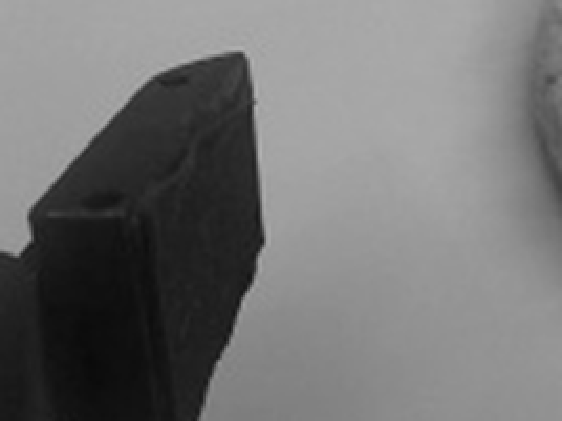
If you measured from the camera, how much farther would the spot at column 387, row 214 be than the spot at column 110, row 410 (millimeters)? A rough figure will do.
95 millimetres.

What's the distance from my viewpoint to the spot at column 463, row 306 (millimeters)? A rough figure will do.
168 millimetres.

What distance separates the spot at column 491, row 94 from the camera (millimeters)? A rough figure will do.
196 millimetres.

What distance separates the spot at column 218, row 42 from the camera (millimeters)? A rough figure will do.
203 millimetres.

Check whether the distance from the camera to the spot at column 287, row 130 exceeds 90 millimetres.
Yes.

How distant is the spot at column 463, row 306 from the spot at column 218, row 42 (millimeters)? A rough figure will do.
84 millimetres.

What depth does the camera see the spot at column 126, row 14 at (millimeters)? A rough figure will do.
207 millimetres.

